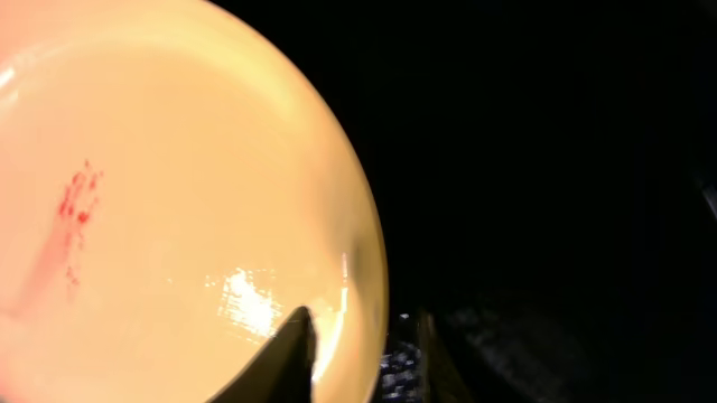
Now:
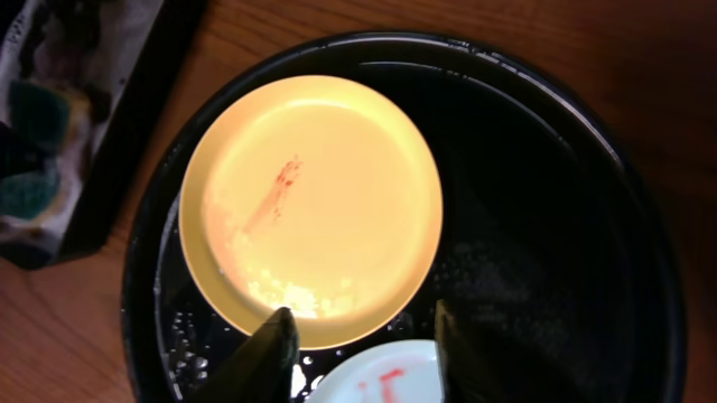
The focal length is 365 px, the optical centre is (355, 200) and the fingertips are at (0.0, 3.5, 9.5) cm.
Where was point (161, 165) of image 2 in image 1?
out of view
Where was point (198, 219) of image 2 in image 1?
out of view
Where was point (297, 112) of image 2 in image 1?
[70, 65]
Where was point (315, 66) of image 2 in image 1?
out of view
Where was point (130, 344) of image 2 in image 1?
out of view
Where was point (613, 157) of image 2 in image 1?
out of view
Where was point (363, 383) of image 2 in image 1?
out of view
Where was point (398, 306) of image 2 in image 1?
out of view
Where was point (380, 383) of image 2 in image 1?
out of view
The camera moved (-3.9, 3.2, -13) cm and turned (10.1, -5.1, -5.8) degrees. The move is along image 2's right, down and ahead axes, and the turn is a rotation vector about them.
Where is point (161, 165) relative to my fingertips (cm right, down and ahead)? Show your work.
Same point in image 1: out of view, so can't triangulate
Depth ≈ 27.1 cm
Right of the camera = (x - centre x) * depth / focal length = (161 - 355) * 27.1 / 365 = -14.4 cm
Down from the camera = (y - centre y) * depth / focal length = (165 - 200) * 27.1 / 365 = -2.6 cm
From the fingertips = (right, down, depth) - fingertips = (-14.4, -2.6, 27.1) - (0.0, 3.5, 9.5) = (-14.4, -6.1, 17.6) cm
Between the fingers? no
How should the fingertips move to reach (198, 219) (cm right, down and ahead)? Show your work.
Same point in image 1: out of view, so can't triangulate
Depth ≈ 27.1 cm
Right of the camera = (x - centre x) * depth / focal length = (198 - 355) * 27.1 / 365 = -11.7 cm
Down from the camera = (y - centre y) * depth / focal length = (219 - 200) * 27.1 / 365 = 1.4 cm
From the fingertips = (right, down, depth) - fingertips = (-11.7, 1.4, 27.1) - (0.0, 3.5, 9.5) = (-11.7, -2.1, 17.6) cm
Between the fingers? no
